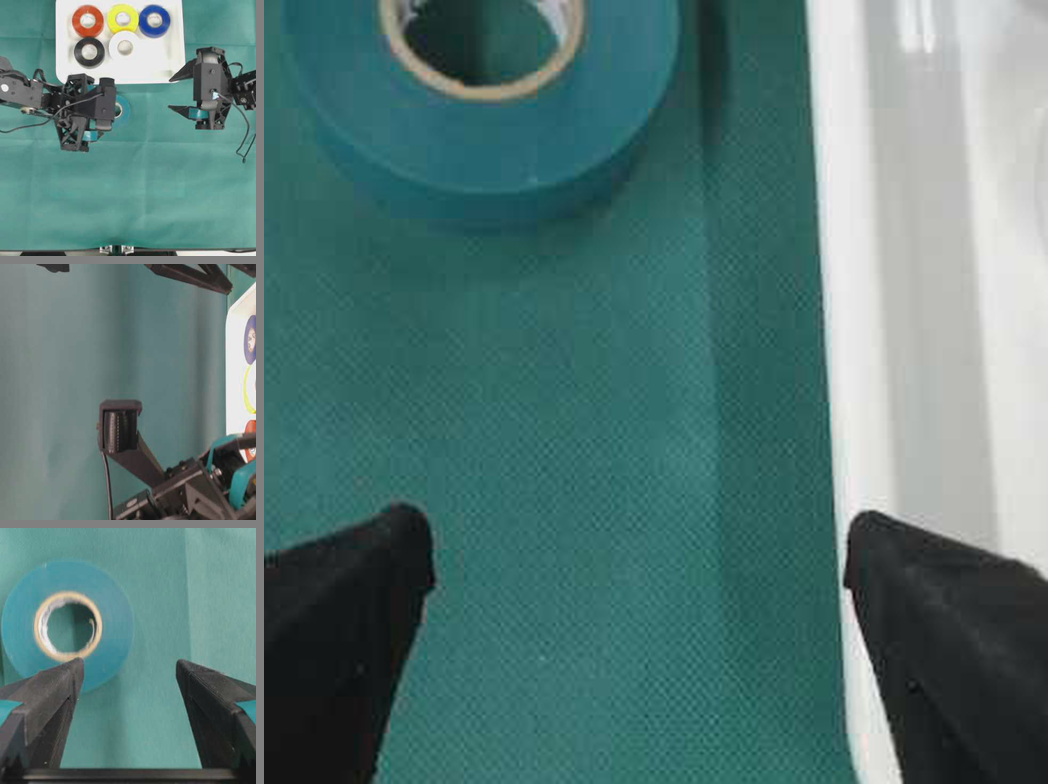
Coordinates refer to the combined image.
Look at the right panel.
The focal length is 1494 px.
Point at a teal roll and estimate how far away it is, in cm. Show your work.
Location: (341, 40)
Opposite edges: (299, 75), (672, 75)
Size in the image = 672 - 299 = 373 px
True size ≈ 6.7 cm
Distance = focal length * true size / size in the image = 1494 * 6.7 / 373 = 26.8 cm
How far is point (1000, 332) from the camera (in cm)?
29.1
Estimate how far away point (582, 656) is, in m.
0.267
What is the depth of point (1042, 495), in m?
0.285
